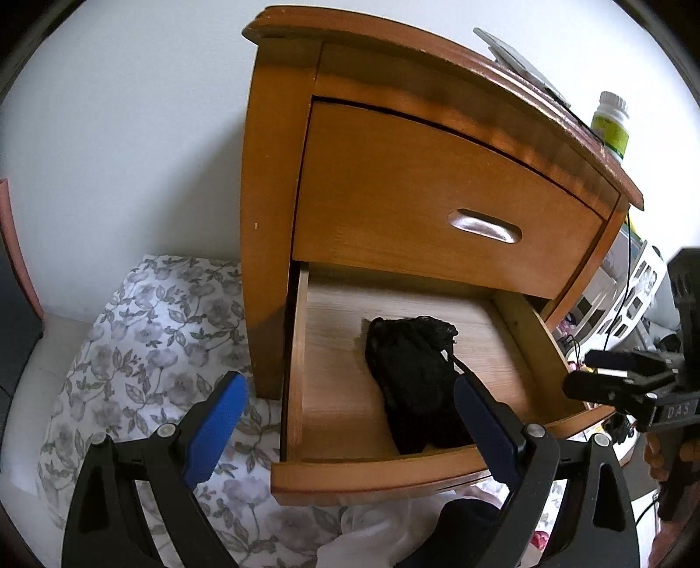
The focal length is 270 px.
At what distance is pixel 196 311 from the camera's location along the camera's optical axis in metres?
0.502

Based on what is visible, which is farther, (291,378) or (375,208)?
(375,208)

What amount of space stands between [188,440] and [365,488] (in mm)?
100

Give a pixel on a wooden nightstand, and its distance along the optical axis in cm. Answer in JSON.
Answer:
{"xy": [437, 184], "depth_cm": 20.5}

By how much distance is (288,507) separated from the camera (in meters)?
0.284

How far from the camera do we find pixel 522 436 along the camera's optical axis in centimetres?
6.1

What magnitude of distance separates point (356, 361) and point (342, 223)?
0.153 metres

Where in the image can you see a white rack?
[638,284]

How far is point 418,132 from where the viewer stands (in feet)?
0.567

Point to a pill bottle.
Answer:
(610, 127)

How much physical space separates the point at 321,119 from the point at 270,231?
4.06 inches

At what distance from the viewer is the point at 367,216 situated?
0.736 feet

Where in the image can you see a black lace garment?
[416, 372]

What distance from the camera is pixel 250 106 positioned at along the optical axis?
0.477 ft

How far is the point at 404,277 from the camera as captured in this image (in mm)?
418

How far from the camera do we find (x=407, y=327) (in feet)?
1.053

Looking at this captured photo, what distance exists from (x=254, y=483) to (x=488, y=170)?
467 millimetres

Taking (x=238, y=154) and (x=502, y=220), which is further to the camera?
(x=238, y=154)

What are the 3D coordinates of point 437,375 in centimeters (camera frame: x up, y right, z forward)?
(-8.3, 9.8, 27.8)

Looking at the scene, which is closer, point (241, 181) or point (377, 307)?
point (241, 181)

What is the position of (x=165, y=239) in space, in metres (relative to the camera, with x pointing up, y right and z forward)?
(0.165, -0.498, 0.592)
